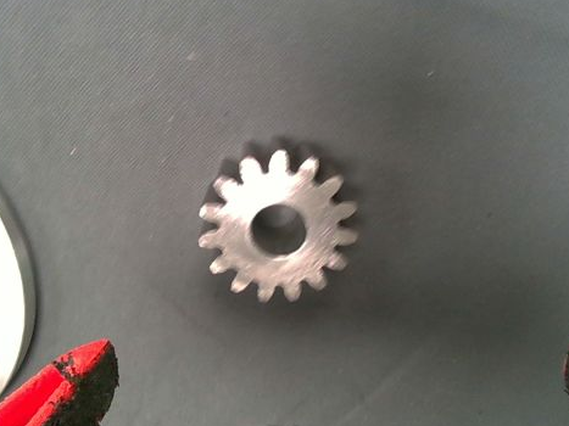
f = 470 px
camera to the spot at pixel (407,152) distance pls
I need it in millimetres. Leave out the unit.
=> 142
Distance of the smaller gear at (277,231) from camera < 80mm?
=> no
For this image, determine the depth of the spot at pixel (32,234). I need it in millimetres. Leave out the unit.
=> 142
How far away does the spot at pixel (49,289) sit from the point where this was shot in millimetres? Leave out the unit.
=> 148
